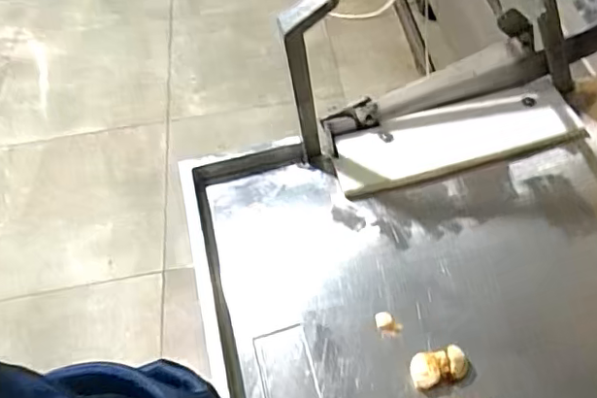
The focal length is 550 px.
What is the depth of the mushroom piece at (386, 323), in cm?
56.3
